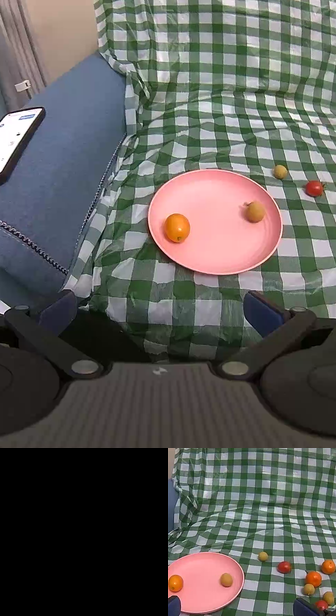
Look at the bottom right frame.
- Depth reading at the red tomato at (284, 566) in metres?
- 0.444 m
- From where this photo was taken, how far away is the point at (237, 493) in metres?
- 0.740 m
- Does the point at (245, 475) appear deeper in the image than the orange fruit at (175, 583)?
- Yes
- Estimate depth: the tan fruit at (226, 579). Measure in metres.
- 0.395 m
